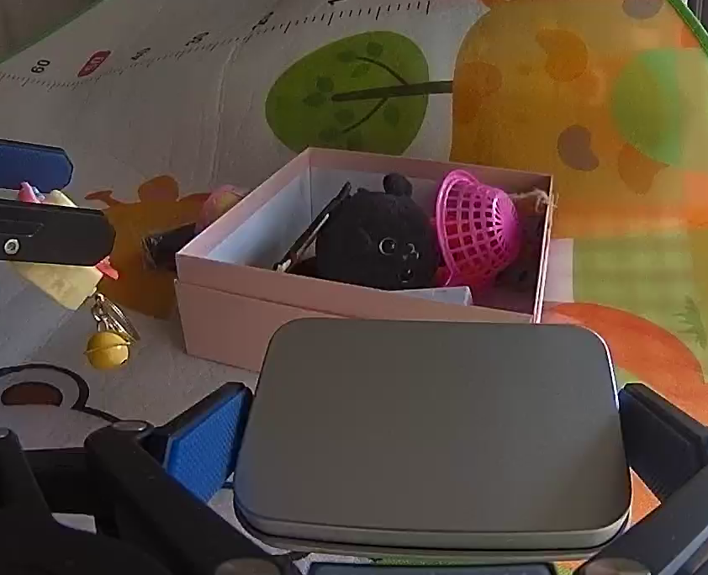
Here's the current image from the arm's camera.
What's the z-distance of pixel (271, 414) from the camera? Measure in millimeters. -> 128 millimeters.
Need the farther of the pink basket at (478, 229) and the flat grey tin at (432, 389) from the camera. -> The pink basket.
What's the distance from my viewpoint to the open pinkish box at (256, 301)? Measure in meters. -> 0.334 meters.
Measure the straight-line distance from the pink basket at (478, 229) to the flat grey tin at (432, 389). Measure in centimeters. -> 26.3 centimeters.
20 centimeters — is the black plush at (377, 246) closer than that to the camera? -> No.
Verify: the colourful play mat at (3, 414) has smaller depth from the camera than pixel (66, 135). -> Yes.
